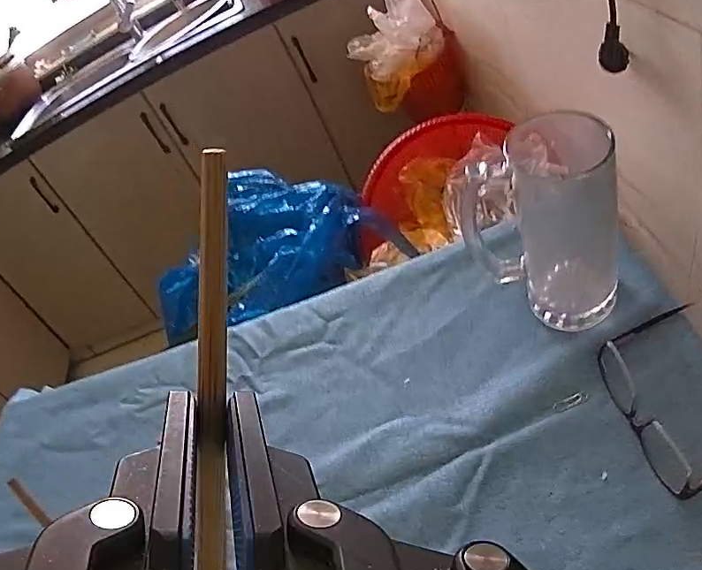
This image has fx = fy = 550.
The actual distance between the spot at column 515, row 174 and the spot at column 367, row 459 is close to 22.6 centimetres.
Of the spot at column 367, row 459 and the spot at column 576, row 54, the one nearer the lens is the spot at column 367, row 459.
The distance from the camera to the spot at column 394, row 95 is 107.8 centimetres.
The distance separating the spot at column 329, row 485 and the spot at column 576, row 54 is roughly 57.5 centimetres.
